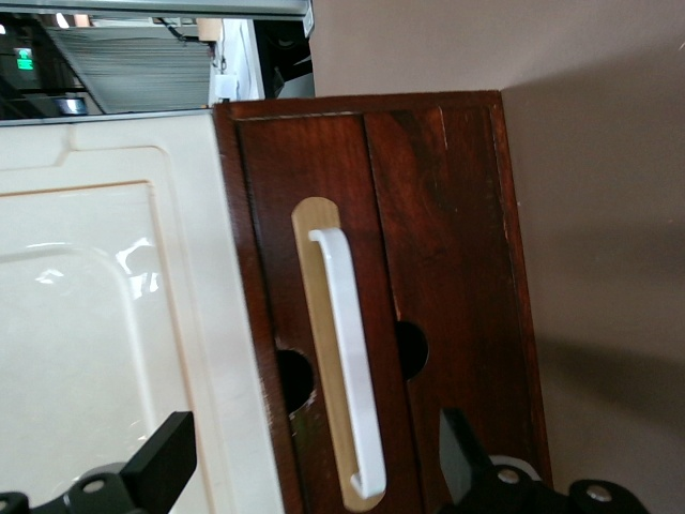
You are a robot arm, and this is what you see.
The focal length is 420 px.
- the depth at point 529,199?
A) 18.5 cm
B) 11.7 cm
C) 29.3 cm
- C
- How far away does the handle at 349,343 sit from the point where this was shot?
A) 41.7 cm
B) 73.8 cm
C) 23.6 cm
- C
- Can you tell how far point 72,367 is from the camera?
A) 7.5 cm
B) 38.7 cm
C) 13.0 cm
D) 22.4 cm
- D
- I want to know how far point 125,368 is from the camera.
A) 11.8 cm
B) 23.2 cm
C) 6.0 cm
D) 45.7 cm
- B
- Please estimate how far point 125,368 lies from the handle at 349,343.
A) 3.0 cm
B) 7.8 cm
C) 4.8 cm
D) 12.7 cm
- D
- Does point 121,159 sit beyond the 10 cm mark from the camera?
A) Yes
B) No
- A
